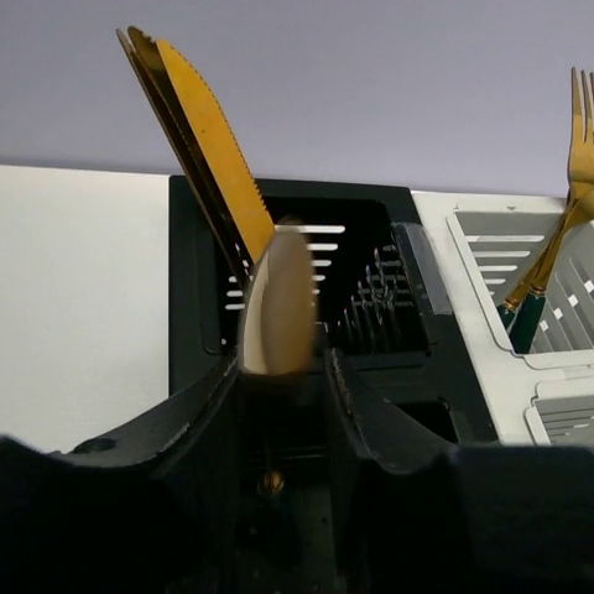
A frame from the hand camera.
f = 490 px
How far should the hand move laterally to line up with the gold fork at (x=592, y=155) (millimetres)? 136 millimetres to the right.
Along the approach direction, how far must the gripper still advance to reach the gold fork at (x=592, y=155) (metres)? 0.112 metres.
